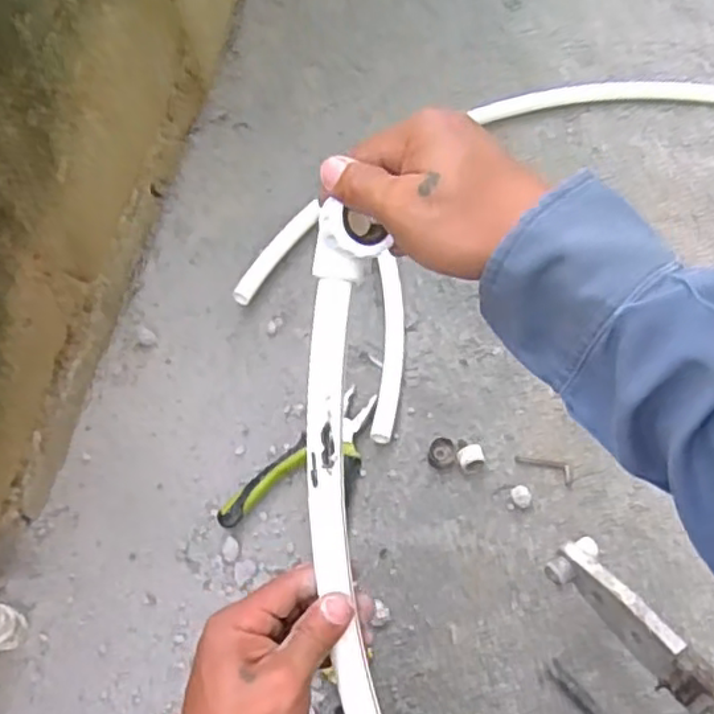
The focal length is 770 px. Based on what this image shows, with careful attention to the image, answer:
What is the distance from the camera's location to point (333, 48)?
3.484 ft

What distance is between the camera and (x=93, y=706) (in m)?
0.645

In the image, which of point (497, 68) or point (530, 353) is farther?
point (497, 68)

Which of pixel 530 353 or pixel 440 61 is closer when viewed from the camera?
pixel 530 353

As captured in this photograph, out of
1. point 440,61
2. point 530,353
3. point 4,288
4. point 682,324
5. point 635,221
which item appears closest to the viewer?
point 682,324

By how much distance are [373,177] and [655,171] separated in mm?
689

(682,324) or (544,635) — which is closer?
(682,324)

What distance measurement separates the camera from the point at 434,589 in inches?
27.16

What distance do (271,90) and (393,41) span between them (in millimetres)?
187

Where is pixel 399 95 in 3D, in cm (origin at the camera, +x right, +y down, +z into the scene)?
(5.6, -33.6, 100.4)

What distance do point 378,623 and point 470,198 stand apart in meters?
0.453

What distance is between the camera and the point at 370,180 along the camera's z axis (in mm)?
372

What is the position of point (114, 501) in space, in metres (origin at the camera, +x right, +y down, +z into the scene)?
(-0.235, 0.140, 0.743)

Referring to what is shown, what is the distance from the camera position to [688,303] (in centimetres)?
30.3

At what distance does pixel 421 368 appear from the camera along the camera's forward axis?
802 mm

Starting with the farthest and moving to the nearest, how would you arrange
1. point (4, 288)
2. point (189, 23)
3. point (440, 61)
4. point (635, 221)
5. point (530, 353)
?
point (440, 61), point (189, 23), point (4, 288), point (530, 353), point (635, 221)

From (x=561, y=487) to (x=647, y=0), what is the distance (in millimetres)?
737

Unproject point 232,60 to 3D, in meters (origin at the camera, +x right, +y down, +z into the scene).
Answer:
(-0.167, -0.397, 1.049)

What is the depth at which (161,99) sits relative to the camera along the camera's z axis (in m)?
0.899

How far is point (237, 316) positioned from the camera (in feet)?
2.755

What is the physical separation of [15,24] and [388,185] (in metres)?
0.427

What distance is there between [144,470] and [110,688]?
0.204m

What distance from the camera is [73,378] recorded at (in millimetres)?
760
